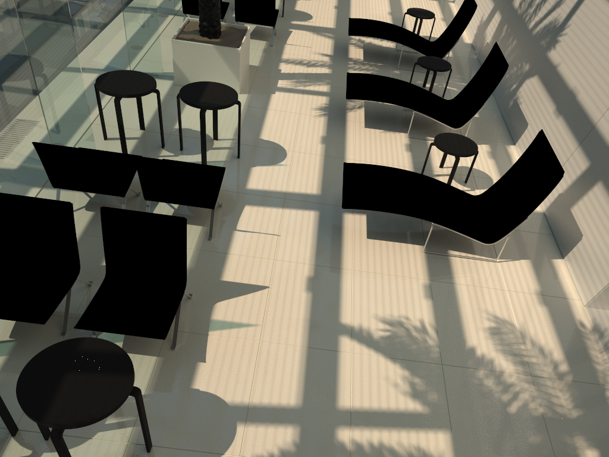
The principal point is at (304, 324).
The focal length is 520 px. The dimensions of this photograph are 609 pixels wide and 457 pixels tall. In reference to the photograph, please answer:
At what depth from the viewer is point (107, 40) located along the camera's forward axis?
7006mm

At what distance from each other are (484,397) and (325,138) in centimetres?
448

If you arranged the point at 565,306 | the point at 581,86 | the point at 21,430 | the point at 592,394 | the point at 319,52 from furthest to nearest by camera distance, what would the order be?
1. the point at 319,52
2. the point at 581,86
3. the point at 565,306
4. the point at 592,394
5. the point at 21,430

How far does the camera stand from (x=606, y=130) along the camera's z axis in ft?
19.1

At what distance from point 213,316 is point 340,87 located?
5.56 meters

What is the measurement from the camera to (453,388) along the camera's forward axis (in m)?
4.47

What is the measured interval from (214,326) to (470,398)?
2.31 metres

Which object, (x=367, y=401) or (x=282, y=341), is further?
(x=282, y=341)

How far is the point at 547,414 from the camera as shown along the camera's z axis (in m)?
4.40

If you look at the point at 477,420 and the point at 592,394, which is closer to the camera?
the point at 477,420

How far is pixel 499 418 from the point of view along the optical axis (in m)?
4.31

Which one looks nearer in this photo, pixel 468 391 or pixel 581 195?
pixel 468 391

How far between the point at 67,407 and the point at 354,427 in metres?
2.09

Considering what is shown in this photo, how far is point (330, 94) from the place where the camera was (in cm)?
829

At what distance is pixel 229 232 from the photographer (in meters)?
5.60

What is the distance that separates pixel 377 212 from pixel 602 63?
3.28 m

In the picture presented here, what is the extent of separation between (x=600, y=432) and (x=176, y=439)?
11.3 feet

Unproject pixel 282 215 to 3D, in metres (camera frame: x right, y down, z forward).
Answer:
(-0.25, -1.25, 5.91)

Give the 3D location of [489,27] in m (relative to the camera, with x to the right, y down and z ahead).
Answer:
(3.58, -5.76, 10.06)

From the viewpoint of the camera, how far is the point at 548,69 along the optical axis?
746 centimetres

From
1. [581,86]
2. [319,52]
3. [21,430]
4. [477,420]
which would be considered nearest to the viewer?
[21,430]

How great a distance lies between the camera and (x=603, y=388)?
467 cm

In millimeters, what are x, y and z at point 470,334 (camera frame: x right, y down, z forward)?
(1587, 87, 4950)
